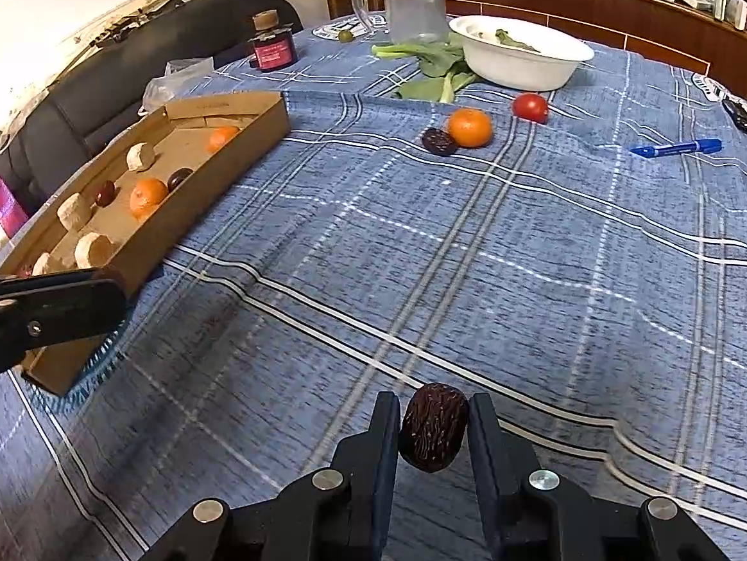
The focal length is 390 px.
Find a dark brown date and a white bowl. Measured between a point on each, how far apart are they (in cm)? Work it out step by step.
Dark brown date: at (433, 427), depth ≈ 11.1 cm
White bowl: at (522, 51), depth ≈ 29.3 cm
Gap across the image ≈ 27.1 cm
Depth gap = 29.3 − 11.1 = 18.2 cm
Total distance = √(gap across the image² + depth gap²) = √(27.1² + 18.2²) = 32.6 cm
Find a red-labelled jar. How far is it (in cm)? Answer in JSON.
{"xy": [273, 47], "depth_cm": 43.5}
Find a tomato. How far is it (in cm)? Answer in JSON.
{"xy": [529, 106], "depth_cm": 29.9}
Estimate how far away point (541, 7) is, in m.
0.736
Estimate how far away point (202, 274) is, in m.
0.224
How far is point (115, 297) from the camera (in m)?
0.108
